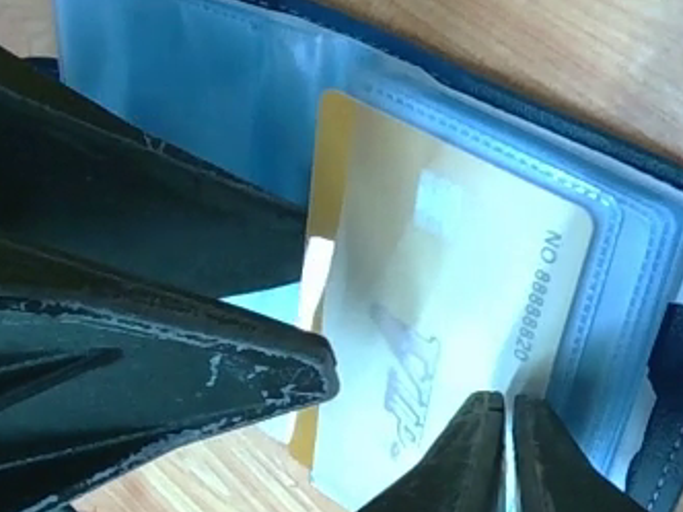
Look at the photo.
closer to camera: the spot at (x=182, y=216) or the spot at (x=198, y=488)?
The spot at (x=182, y=216).
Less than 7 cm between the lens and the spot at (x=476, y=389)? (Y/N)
N
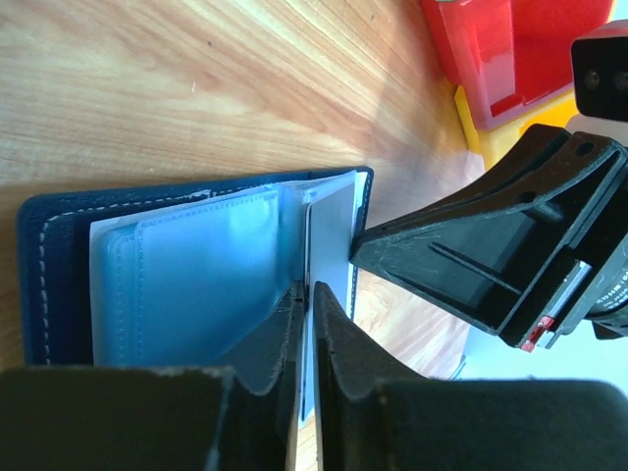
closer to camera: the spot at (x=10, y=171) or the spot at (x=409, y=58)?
The spot at (x=10, y=171).
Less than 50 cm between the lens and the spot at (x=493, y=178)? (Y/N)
Y
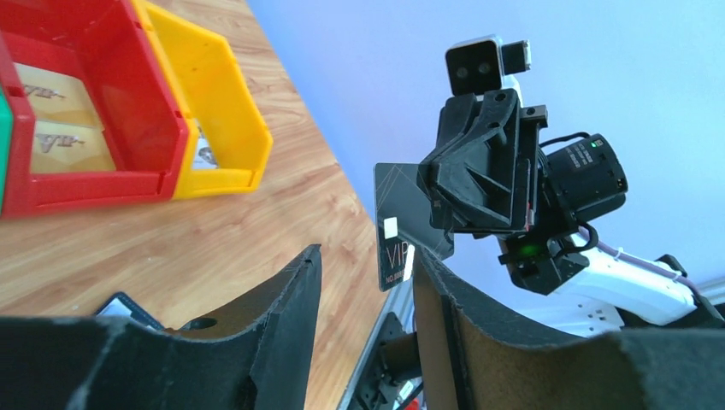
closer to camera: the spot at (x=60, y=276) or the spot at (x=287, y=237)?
The spot at (x=60, y=276).
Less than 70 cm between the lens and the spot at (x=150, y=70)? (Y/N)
Y
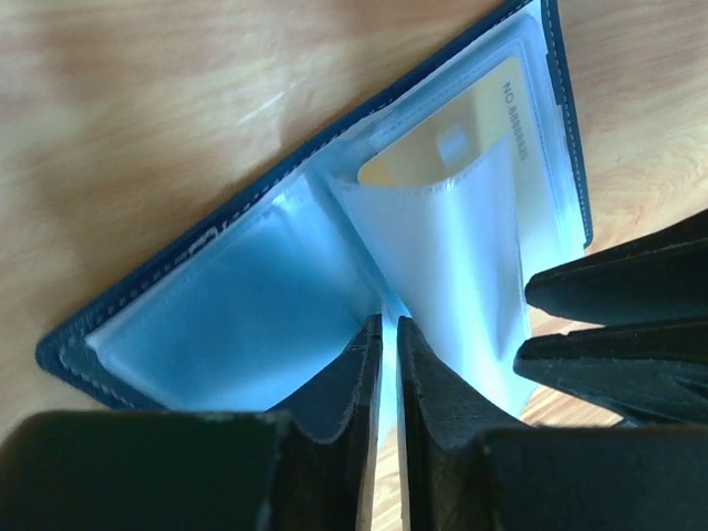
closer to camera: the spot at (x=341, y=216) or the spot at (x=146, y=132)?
The spot at (x=146, y=132).
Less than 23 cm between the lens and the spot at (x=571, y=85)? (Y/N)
Y
